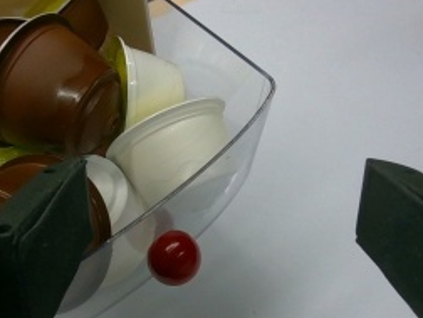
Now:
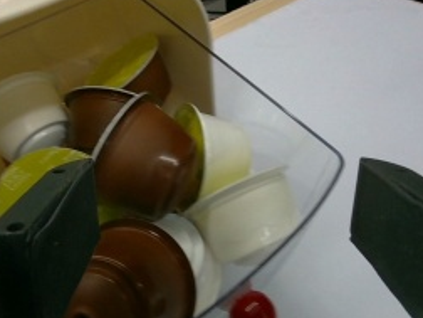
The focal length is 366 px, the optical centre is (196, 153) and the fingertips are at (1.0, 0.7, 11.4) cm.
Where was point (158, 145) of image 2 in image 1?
[63, 70]
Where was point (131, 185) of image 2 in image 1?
[32, 116]
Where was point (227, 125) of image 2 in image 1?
[158, 59]
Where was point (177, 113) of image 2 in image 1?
[105, 50]
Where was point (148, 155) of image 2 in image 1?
[50, 82]
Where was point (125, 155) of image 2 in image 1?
[22, 83]
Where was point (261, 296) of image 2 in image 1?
[183, 236]
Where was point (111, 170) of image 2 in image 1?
[7, 101]
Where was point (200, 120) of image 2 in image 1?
[124, 50]
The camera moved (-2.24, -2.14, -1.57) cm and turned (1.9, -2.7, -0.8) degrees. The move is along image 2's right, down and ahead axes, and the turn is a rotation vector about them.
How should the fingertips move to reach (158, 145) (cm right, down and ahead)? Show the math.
In image 1: (63, 70)
Lens distortion: small
Without the rotation = (63, 70) rotated by (-1.9, 2.7, 0.8) degrees = (84, 82)
Parallax in x = 84 - 158 = -74 px
Pixels from centre = 84 - 196 = -112 px
Depth = (focal length · move right - pixels from centre · move ahead) / parallax = (366 · (-2.24) - (-112) · (-1.57)) / (-74) = (-819.84 - 175.84) / (-74) = -995.68 / (-74) = 13.5 cm
Right of the camera = (x - centre x) · depth / focal length = (158 - 196) · 13.5 / 366 = -1.4 cm
Down from the camera = (y - centre y) · depth / focal length = (145 - 153) · 13.5 / 366 = -0.3 cm
From the fingertips = (right, down, depth) - fingertips = (-1.4, -0.3, 13.5) - (1.0, 0.7, 11.4) = (-2.4, -1.0, 2.1) cm
Between the fingers? no
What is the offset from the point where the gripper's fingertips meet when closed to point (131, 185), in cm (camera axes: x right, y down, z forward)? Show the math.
In image 1: (32, 116)
Lens distortion: small
Without the rotation = (32, 116) rotated by (-1.9, 2.7, 0.8) degrees = (53, 127)
Parallax in x = 53 - 131 = -78 px
Pixels from centre = 53 - 196 = -143 px
Depth = (focal length · move right - pixels from centre · move ahead) / parallax = (366 · (-2.24) - (-143) · (-1.57)) / (-78) = (-819.84 - 224.51) / (-78) = -1044.35 / (-78) = 13.4 cm
Right of the camera = (x - centre x) · depth / focal length = (131 - 196) · 13.4 / 366 = -2.4 cm
Down from the camera = (y - centre y) · depth / focal length = (185 - 153) · 13.4 / 366 = 1.2 cm
From the fingertips = (right, down, depth) - fingertips = (-2.4, 1.2, 13.4) - (1.0, 0.7, 11.4) = (-3.4, 0.5, 2.0) cm
Between the fingers? no
